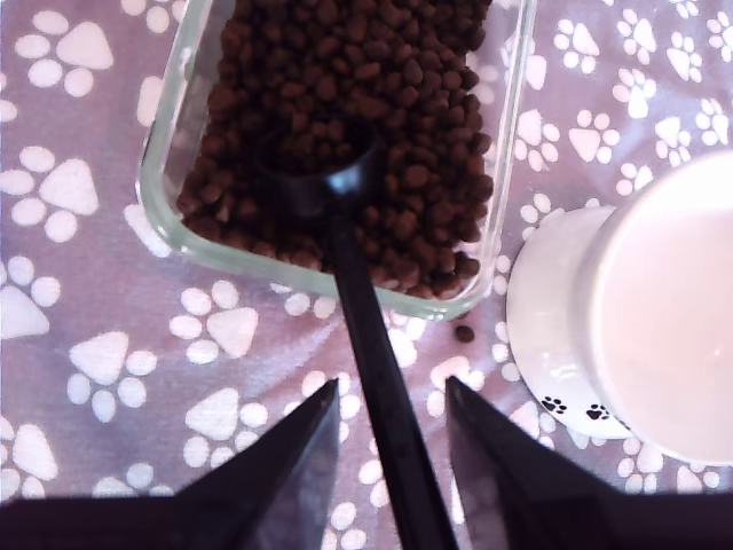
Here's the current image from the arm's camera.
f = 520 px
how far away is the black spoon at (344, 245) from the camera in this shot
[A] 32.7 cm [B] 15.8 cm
B
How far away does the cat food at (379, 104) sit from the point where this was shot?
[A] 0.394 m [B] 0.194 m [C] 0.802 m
B
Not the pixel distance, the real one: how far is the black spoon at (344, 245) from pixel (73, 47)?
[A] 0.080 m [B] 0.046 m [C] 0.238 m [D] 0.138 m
D
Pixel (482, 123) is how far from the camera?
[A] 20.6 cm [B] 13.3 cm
A
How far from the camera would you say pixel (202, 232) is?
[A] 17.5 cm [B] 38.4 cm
A
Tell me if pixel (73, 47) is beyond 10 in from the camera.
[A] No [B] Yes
A
